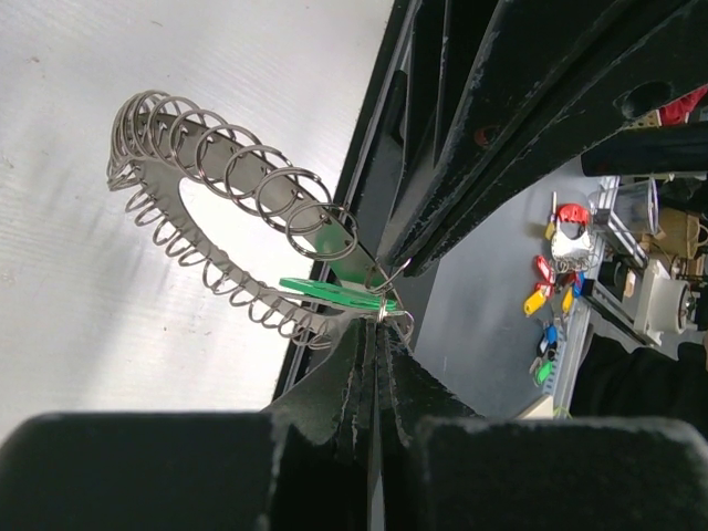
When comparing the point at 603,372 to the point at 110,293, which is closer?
the point at 110,293

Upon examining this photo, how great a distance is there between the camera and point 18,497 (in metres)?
0.032

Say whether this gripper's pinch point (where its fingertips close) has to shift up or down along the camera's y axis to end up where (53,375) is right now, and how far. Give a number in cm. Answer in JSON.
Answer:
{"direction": "down", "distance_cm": 4.2}

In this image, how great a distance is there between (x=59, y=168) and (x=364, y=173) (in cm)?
23.5

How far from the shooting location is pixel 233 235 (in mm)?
346

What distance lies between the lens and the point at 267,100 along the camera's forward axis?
0.354 m

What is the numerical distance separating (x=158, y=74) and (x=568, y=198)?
0.601 m

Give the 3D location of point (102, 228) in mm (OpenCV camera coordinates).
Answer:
(-147, -22, 289)

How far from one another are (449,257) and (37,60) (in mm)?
387

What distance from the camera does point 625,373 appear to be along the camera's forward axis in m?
1.005

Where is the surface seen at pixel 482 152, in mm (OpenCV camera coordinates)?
(31, -27, 113)

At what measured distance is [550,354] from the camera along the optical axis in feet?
2.319

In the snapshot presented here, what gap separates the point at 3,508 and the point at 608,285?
94.2 cm

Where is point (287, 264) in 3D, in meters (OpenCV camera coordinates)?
(-0.051, 0.000, 0.378)

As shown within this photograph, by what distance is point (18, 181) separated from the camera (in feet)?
0.854

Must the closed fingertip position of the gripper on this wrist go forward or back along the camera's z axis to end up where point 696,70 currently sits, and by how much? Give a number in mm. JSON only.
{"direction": "back", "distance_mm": 62}

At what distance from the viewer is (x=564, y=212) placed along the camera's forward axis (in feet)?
2.268

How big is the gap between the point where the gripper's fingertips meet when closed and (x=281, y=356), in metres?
0.245

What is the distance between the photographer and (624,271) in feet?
2.925

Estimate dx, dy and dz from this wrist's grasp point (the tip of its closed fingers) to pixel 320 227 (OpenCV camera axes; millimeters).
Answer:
(-18, -32, 4)

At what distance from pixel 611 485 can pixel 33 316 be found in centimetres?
30.7

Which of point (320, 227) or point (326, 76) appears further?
point (326, 76)

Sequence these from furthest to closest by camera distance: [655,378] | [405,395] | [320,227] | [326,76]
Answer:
[655,378] > [326,76] > [320,227] > [405,395]

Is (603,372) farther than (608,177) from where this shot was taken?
Yes

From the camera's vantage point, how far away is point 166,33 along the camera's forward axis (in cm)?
30.3

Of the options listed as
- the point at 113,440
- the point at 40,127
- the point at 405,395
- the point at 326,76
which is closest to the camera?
the point at 113,440

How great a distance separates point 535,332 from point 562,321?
88 millimetres
